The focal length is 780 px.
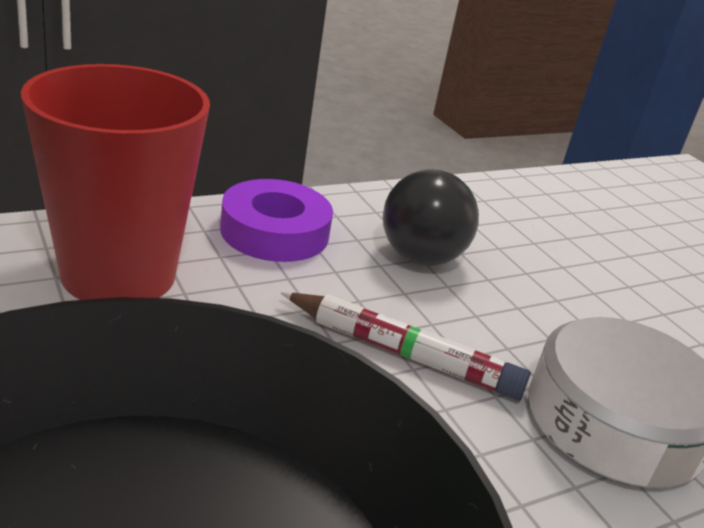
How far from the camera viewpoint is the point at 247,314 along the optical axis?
323 millimetres

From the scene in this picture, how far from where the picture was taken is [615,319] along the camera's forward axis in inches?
15.10

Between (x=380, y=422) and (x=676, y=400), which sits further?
(x=676, y=400)

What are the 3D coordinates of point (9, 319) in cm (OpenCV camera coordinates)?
(-13.2, 2.1, 29.9)

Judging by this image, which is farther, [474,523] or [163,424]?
[163,424]

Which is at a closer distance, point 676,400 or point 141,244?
point 676,400

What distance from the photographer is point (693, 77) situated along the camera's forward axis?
196.1cm

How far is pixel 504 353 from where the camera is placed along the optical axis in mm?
405

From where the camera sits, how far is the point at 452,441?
0.280 metres

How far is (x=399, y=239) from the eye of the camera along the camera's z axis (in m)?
0.442

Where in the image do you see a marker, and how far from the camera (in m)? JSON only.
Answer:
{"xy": [415, 344], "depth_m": 0.378}

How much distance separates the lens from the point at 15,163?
4.172 feet

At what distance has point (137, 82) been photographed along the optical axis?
392 mm

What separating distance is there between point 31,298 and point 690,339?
0.358 m

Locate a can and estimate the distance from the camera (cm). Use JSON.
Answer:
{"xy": [622, 401], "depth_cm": 33.0}

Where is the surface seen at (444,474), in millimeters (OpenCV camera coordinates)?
(33, 75, 278)

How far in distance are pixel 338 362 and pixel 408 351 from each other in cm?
7.5

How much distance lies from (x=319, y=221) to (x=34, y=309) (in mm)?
187

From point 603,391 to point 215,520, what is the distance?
17.0 cm
